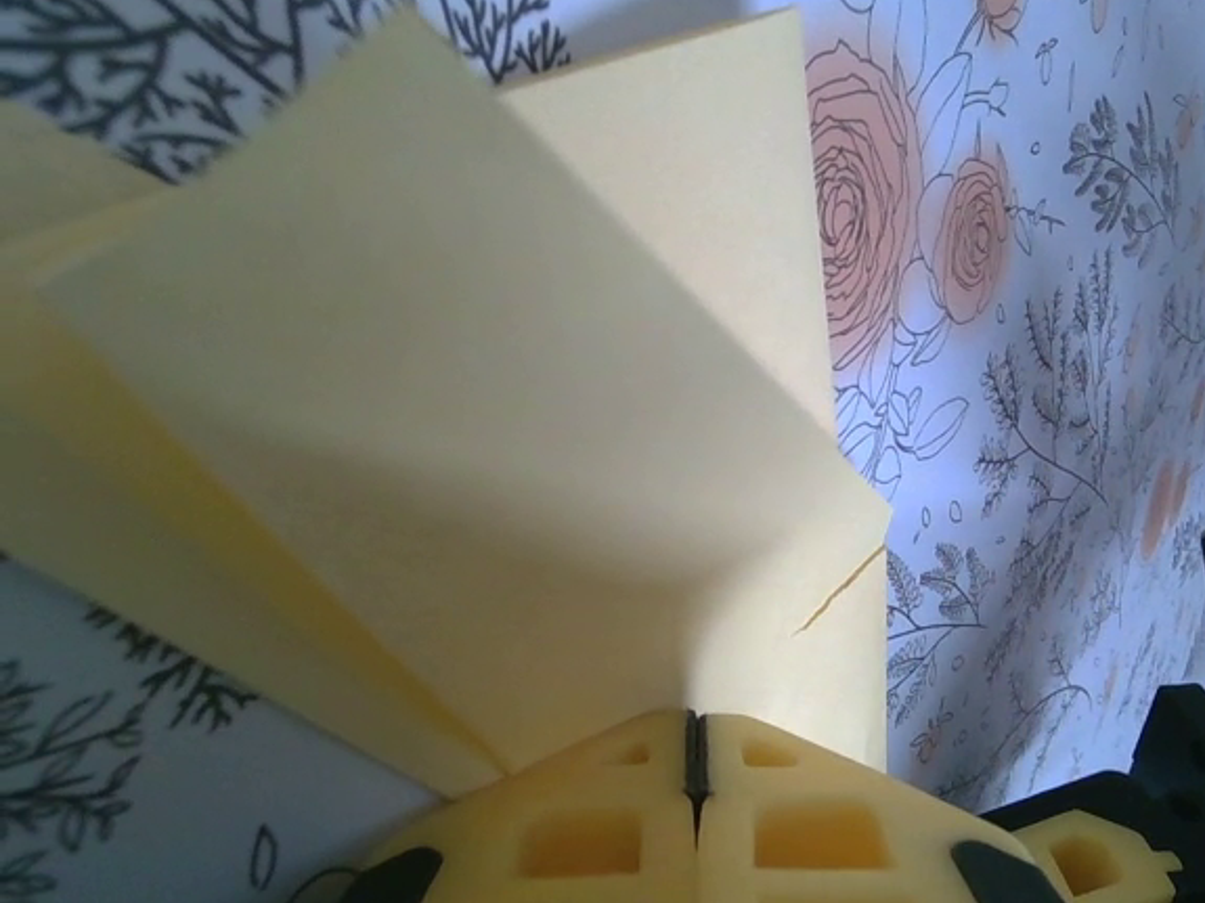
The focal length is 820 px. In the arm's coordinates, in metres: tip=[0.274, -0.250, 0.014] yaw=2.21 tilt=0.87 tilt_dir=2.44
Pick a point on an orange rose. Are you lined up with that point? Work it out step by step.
Orange rose: pixel (864, 128)
Going straight down, the gripper lands at: (682, 748)
Gap right in the image: about 0.037 m
Gap up in the image: about 0.070 m
Image right, in the arm's axes = (cos(yaw), sin(yaw)) = (cos(2.21), sin(2.21)) = (-0.597, 0.803)
Image up, in the arm's axes = (-sin(yaw), cos(yaw)) = (-0.803, -0.597)
Move = gap right * image right + gap up * image up = 0.037 * (-0.597, 0.803) + 0.070 * (-0.803, -0.597) = (-0.078, -0.012) m
New position = tip + move = (0.274, -0.250) + (-0.078, -0.012) = (0.196, -0.262) m
Distance to move = sqrt((-0.078)^2 + (-0.012)^2) = 0.079 m
Lined up (within 0.02 m)? 0.079 >= 0.02, so no
